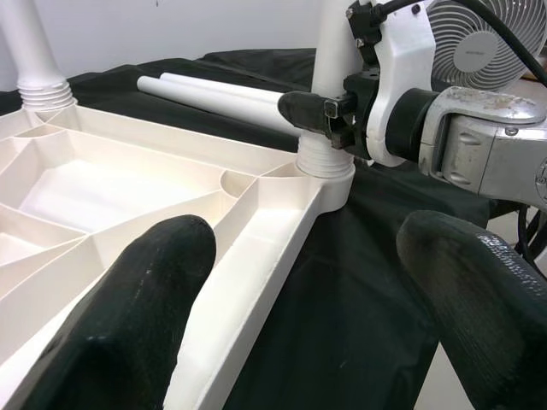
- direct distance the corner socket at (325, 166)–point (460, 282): 229 mm
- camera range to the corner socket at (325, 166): 299 mm
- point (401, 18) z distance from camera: 201 mm
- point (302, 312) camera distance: 240 mm
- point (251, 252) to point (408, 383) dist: 135 mm
